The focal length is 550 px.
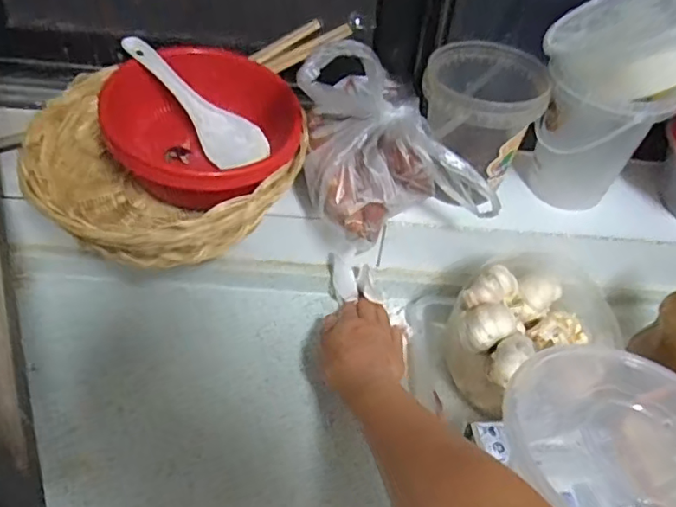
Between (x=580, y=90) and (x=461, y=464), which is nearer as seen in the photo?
(x=461, y=464)

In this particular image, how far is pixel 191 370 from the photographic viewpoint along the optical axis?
0.56 metres

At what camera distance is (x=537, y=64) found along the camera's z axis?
0.54 metres

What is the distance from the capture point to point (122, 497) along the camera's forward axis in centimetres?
48.5

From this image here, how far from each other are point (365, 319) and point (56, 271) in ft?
1.16

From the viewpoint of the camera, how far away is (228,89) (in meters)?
0.57

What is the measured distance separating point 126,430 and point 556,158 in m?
0.51

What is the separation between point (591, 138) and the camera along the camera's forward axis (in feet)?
1.73

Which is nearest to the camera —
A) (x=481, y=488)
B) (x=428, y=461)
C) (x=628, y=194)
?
(x=481, y=488)

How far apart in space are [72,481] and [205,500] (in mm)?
119

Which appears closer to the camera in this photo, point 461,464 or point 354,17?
point 461,464

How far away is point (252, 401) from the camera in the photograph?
0.54 m

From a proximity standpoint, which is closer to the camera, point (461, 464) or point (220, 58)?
point (461, 464)

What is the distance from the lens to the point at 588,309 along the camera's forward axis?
1.899ft

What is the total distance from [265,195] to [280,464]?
24.7cm

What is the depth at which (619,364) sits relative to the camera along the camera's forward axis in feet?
1.36

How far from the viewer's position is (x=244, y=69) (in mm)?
561

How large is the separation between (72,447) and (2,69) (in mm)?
457

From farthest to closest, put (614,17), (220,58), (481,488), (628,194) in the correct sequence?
(628,194), (220,58), (614,17), (481,488)

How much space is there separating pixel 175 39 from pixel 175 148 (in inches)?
7.80

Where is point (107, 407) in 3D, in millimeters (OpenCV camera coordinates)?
(-224, 150, 540)

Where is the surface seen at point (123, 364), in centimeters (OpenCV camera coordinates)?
(-22.1, 11.4, 57.0)

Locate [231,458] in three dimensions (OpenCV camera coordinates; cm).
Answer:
(-9.8, 18.9, 50.8)
